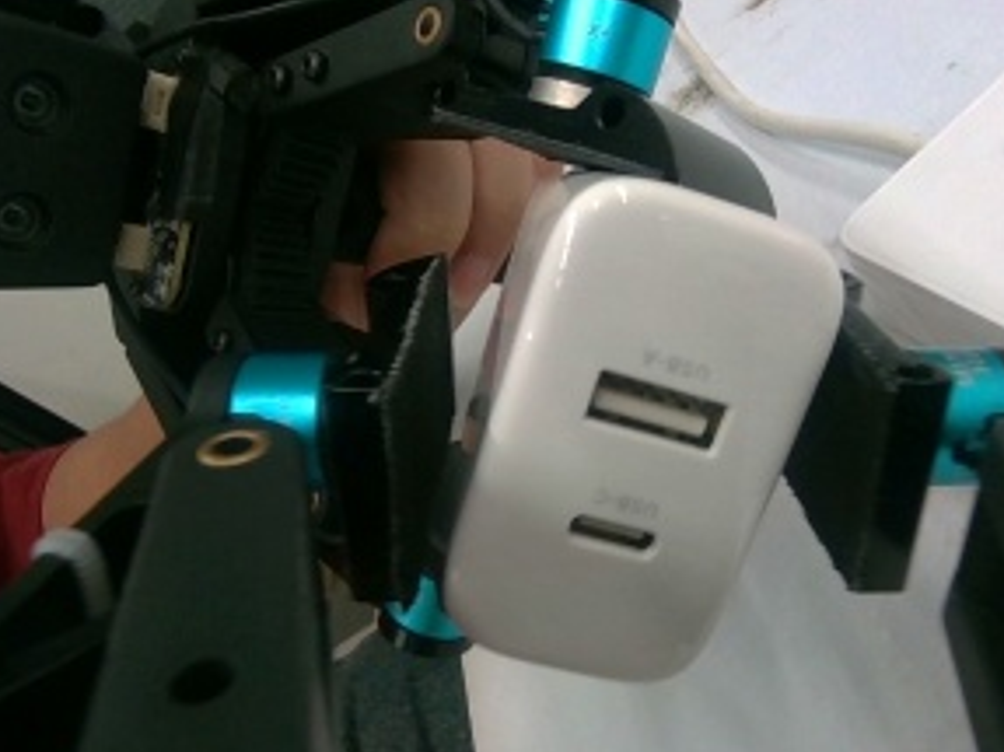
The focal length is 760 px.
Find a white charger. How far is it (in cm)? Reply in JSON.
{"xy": [666, 316], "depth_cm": 8.2}
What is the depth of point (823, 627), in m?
0.158
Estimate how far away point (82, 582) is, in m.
0.069
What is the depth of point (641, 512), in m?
0.087
